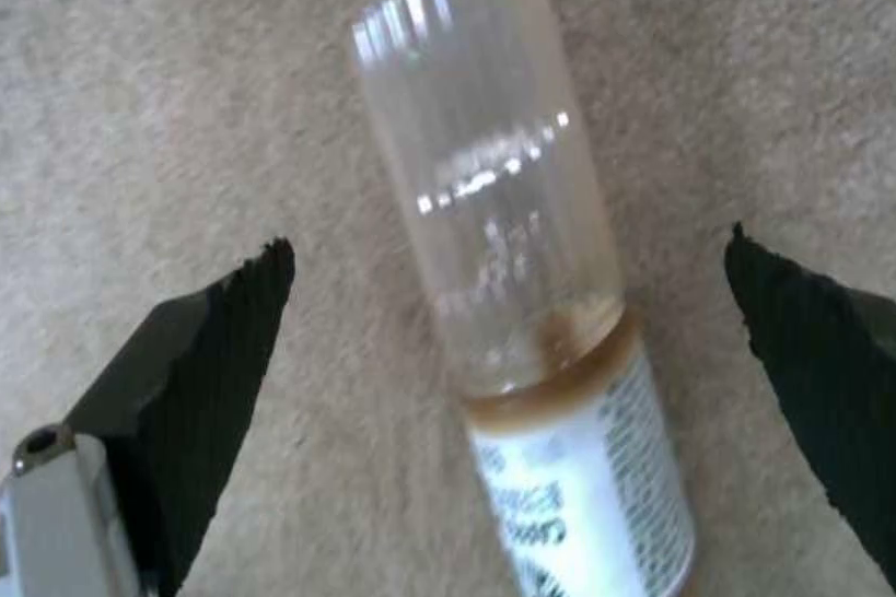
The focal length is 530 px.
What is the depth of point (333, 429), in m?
0.202
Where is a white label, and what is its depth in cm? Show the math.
Location: (584, 487)
Edges: (496, 521), (677, 471)
Size in pixels = √((677 − 496)² + (521 − 471)²) = 188 px
True size ≈ 5.0 cm
Depth = focal length × true size ÷ size in pixels = 530 × 5.0 ÷ 188 = 14.1 cm
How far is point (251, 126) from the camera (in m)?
0.192
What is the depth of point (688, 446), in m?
0.172
